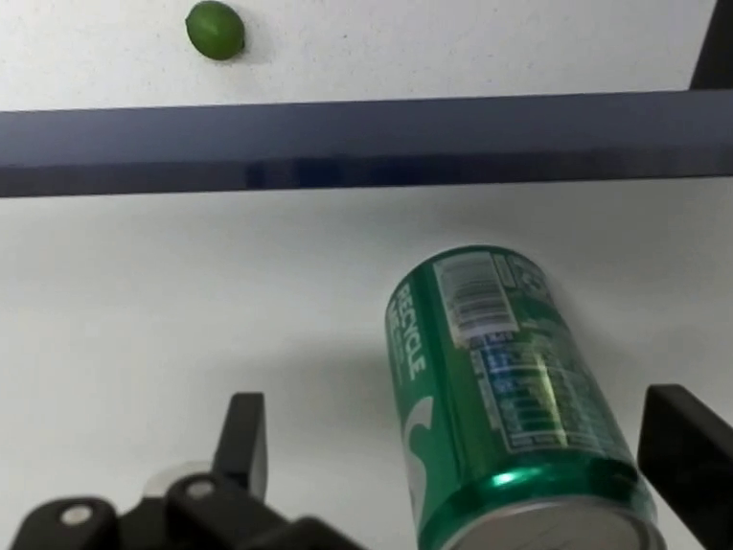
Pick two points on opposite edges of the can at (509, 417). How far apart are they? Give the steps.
True span ≈ 5.4 cm
Edge pixels: (400, 434), (607, 402)
Apparent span = √((607 - 400)² + (434 - 402)²) = 209 px
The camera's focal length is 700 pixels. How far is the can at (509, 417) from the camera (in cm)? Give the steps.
Distance from the camera = focal length × true span / apparent span = 700 × 5.4 / 209 = 18.1 cm
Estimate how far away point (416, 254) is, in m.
0.225
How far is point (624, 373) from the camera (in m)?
0.255
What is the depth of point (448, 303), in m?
0.206
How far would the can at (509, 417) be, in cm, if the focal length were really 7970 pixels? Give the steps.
Distance from the camera = focal length × true span / apparent span = 7970 × 5.4 / 209 = 205.9 cm
